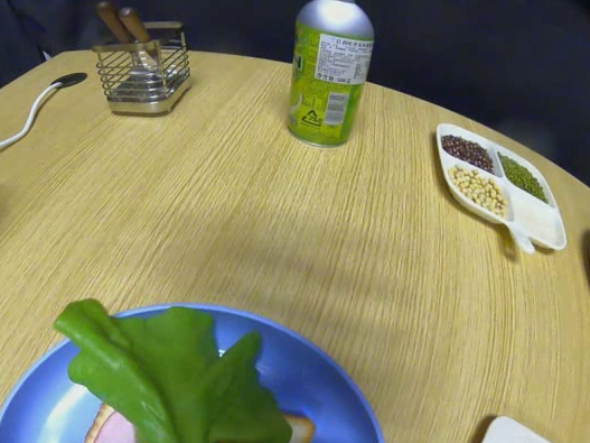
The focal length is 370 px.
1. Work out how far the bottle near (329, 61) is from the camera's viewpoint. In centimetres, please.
27.6 cm
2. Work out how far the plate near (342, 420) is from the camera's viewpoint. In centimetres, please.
16.3 cm
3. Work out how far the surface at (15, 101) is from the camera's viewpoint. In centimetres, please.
40.5 cm
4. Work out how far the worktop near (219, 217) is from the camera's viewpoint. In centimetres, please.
27.9 cm
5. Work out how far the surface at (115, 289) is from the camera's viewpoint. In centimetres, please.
22.0 cm
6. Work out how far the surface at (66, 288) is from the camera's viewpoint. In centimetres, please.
21.3 cm
